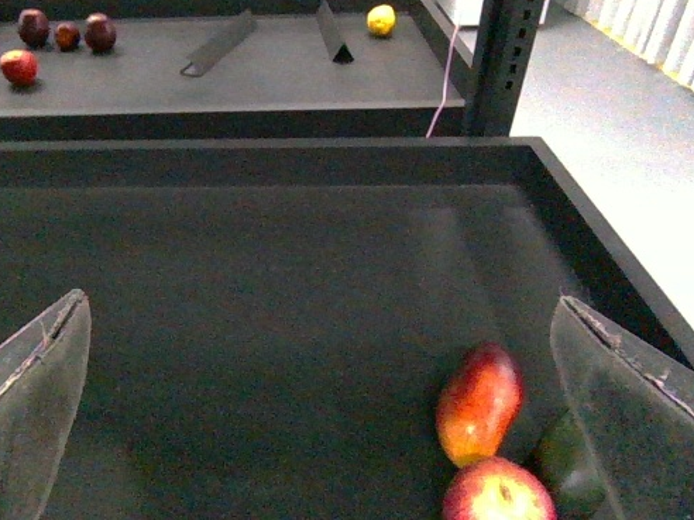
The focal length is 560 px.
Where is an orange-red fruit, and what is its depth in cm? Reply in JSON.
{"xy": [481, 399], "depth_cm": 47.6}
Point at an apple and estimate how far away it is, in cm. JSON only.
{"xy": [491, 491], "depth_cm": 39.9}
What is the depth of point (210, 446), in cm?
50.6
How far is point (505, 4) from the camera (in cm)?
74.6
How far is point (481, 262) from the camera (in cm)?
71.1
